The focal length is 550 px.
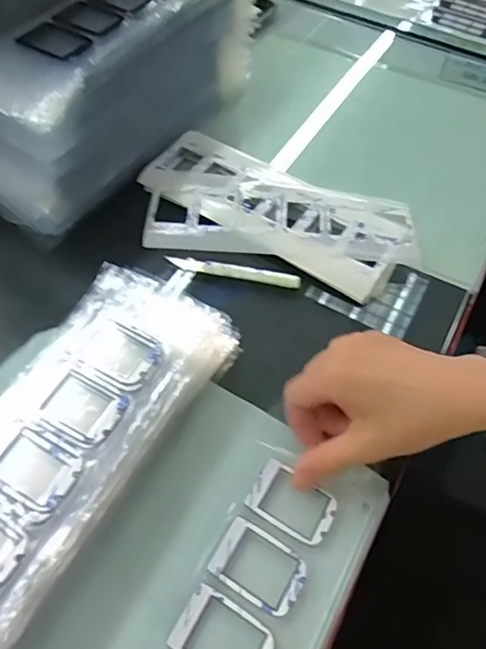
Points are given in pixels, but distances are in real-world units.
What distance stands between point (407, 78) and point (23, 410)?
0.558 metres

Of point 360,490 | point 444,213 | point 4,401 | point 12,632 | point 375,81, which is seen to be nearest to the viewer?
point 12,632

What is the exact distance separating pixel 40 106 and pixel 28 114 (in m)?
0.010

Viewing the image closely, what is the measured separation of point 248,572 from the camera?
33.3cm

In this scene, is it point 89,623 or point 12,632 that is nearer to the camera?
point 12,632

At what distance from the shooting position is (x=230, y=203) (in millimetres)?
479

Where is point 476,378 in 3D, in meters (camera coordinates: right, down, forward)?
(0.138, 0.030, 0.334)

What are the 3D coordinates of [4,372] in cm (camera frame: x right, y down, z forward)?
(-17.3, 3.3, 40.2)

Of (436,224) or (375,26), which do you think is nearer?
(375,26)

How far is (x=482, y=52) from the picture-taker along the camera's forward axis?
675mm

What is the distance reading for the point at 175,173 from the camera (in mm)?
495

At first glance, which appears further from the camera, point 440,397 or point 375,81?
point 375,81

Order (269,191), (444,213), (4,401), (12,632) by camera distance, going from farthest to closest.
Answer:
(444,213), (269,191), (4,401), (12,632)

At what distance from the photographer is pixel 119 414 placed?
0.318 m

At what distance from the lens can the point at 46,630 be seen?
0.334 m

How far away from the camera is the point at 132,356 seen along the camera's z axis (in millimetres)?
339

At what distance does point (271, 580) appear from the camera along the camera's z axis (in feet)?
1.087

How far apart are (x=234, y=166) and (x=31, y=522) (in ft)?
1.135

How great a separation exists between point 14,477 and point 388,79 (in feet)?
1.871

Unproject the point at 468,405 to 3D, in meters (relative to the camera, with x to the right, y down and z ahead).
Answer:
(0.129, 0.045, 0.325)

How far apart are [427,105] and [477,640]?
21.51 inches

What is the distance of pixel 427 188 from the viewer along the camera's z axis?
0.753 m

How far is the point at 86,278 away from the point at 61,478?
9.88 inches
